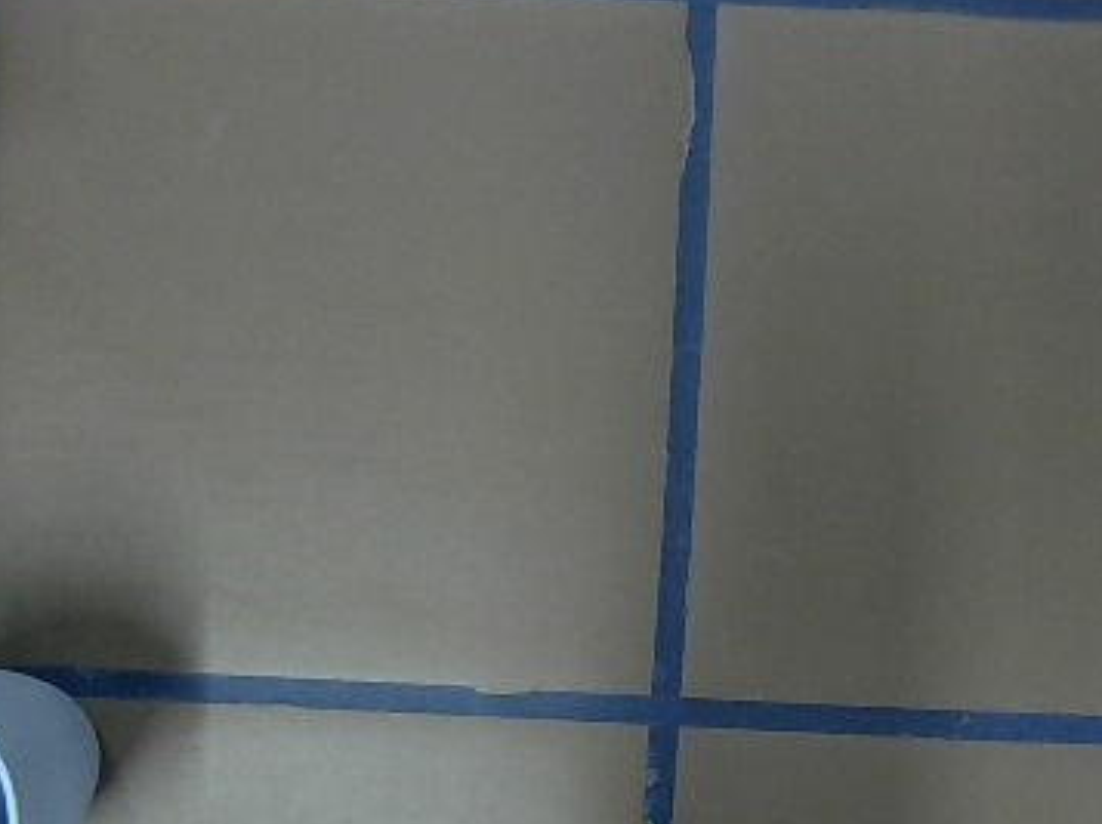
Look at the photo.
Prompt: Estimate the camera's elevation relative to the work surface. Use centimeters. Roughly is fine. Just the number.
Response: 48

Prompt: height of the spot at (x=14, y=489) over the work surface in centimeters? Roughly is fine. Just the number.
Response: 0

